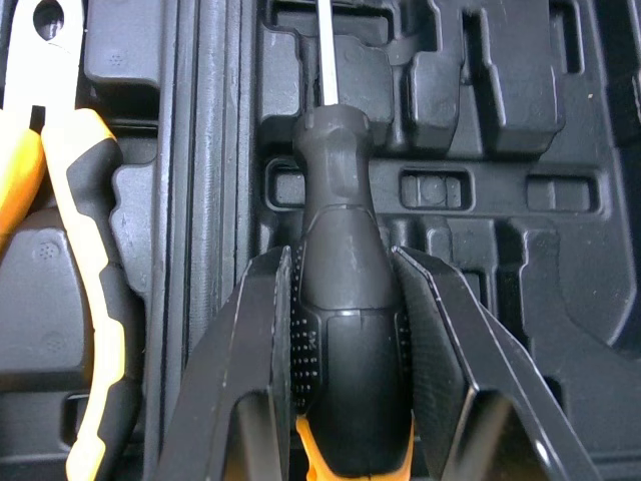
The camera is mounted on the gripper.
the screwdriver at (339, 180) camera distance	88mm
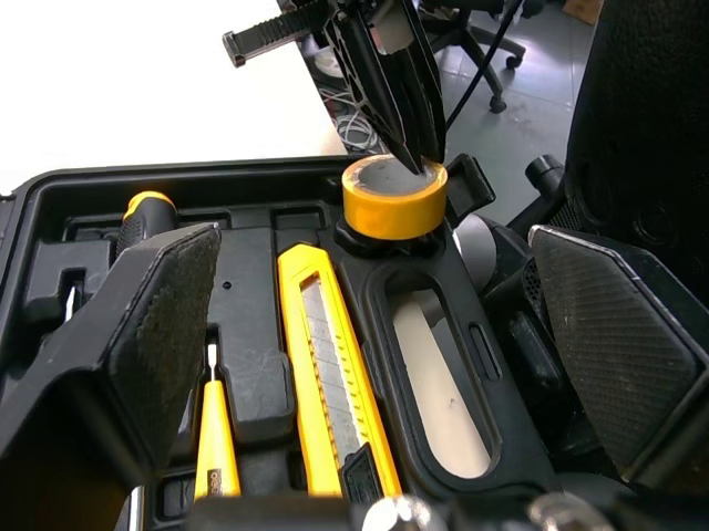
the knife at (331, 375) camera distance	174mm
